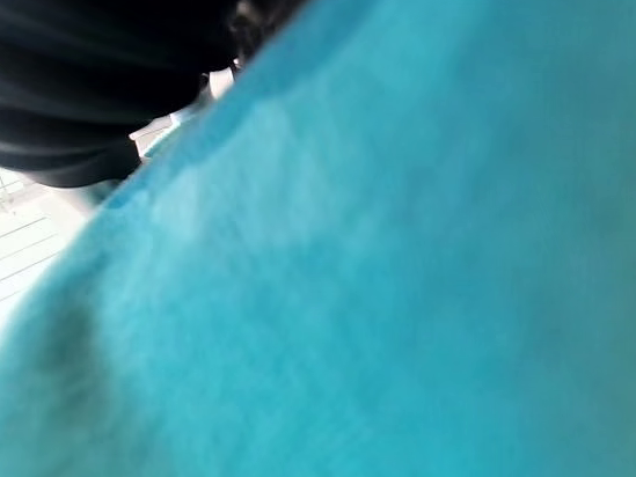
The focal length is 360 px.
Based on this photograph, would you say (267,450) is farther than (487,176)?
No

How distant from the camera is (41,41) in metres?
0.05

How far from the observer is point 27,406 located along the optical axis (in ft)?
0.12

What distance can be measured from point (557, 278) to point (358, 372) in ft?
0.11

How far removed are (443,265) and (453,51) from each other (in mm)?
37

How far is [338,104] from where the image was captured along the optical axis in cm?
6.0

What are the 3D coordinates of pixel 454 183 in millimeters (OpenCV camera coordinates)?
(27, -11, 76)

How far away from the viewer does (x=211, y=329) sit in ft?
0.18

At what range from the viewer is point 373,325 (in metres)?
0.06

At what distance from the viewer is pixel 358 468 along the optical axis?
49 millimetres

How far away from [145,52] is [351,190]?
39 millimetres

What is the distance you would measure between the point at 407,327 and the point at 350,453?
20 millimetres

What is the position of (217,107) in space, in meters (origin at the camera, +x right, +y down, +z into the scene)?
(-0.018, -0.023, 0.064)

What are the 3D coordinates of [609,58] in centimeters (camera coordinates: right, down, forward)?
(5.1, -3.2, 6.9)

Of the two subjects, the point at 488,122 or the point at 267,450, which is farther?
the point at 488,122

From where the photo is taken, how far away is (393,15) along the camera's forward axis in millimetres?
66

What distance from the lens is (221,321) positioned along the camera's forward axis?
0.06m

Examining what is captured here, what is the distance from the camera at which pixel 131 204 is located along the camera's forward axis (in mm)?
62

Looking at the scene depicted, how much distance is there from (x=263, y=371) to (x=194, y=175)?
0.03 meters
